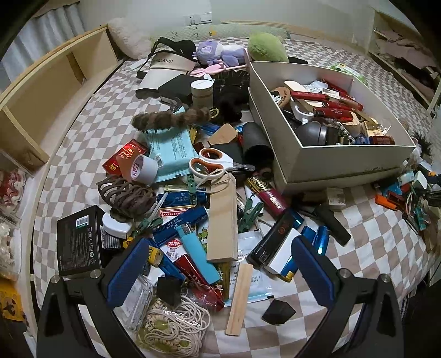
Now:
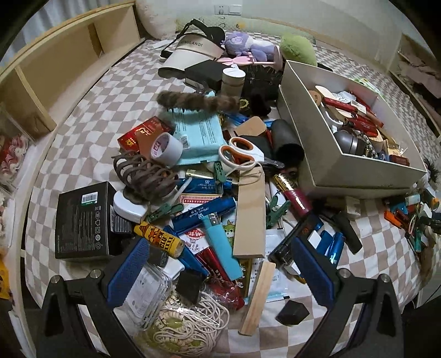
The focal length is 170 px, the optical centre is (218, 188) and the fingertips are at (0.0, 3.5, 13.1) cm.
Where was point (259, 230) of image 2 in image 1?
[229, 234]
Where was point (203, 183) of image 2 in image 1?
[179, 196]
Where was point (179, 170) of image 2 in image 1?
[158, 187]
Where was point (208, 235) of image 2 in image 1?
[183, 243]
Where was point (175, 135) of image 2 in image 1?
[151, 155]
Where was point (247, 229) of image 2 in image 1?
[218, 234]
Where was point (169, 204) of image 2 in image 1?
[149, 219]
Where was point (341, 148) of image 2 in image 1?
[302, 141]
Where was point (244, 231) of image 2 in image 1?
[215, 236]
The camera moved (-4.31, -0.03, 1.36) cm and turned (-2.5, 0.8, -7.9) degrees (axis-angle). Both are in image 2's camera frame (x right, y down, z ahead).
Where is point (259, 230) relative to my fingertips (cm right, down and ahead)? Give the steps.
In image 1: (229, 234)
Lens distortion: small
Without the rotation = (229, 234) rotated by (2.5, -0.8, 7.9) degrees = (221, 227)
Disparity in x = 221 - 259 = -38 px
Pixels from centre = 221 - 218 = 3 px
Depth = (focal length * move right - pixels from centre * move ahead) / disparity = (170 * (-4.31) - 3 * 1.36) / (-38) = (-732.7 - 4.08) / (-38) = -736.78 / (-38) = 19.4 cm
Right of the camera ≈ 4.8 cm
Down from the camera ≈ 4.9 cm
Offset = (right, down, depth) - fingertips = (4.8, 4.9, 19.4) - (0.0, 3.5, 13.1) = (4.8, 1.4, 6.3) cm
If I closed now, would that point be between the fingertips? no
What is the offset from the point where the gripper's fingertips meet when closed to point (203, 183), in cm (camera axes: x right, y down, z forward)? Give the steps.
In image 1: (179, 196)
Lens distortion: small
Without the rotation = (179, 196) rotated by (2.5, -0.8, 7.9) degrees = (176, 183)
Disparity in x = 176 - 203 = -27 px
Pixels from centre = 176 - 218 = -42 px
Depth = (focal length * move right - pixels from centre * move ahead) / disparity = (170 * (-4.31) - (-42) * 1.36) / (-27) = (-732.7 - (-57.12)) / (-27) = -675.58 / (-27) = 25.0 cm
Right of the camera = (x - centre x) * depth / focal length = (203 - 218) * 25.0 / 170 = -2.2 cm
Down from the camera = (y - centre y) * depth / focal length = (183 - 188) * 25.0 / 170 = -0.7 cm
Offset = (right, down, depth) - fingertips = (-2.2, -0.7, 25.0) - (0.0, 3.5, 13.1) = (-2.2, -4.2, 11.9) cm
If I closed now, would that point be between the fingertips? no
